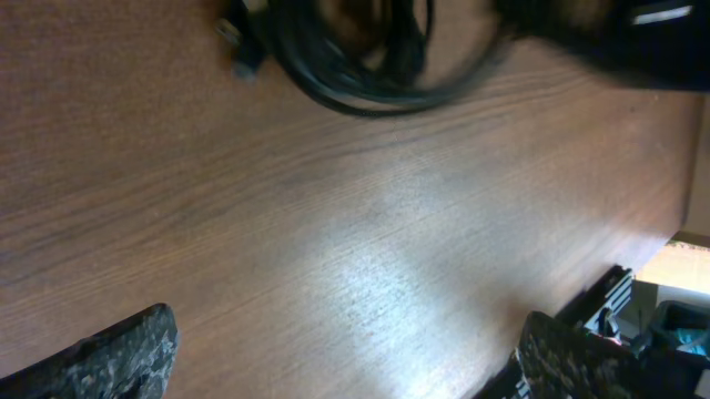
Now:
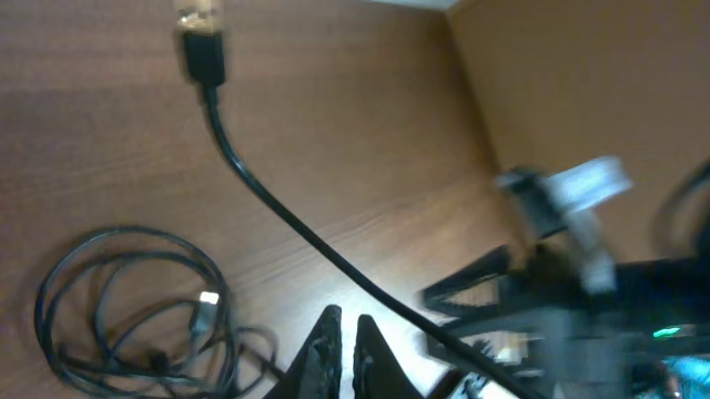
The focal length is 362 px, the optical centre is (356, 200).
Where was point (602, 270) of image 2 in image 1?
moved
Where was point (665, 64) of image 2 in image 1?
out of view
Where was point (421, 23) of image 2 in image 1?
out of view
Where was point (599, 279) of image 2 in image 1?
moved
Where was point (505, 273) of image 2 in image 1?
moved
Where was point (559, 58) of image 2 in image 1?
out of view
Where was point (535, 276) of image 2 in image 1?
moved
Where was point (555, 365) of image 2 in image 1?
moved
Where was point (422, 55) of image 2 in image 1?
out of view
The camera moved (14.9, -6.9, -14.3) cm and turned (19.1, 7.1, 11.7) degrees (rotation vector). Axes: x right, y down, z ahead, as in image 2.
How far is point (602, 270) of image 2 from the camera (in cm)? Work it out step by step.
In image 1: it moved, so can't triangulate
Depth ≈ 21.8 cm
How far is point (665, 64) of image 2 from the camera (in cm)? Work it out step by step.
In image 1: out of view, so can't triangulate
Depth ≈ 70.7 cm
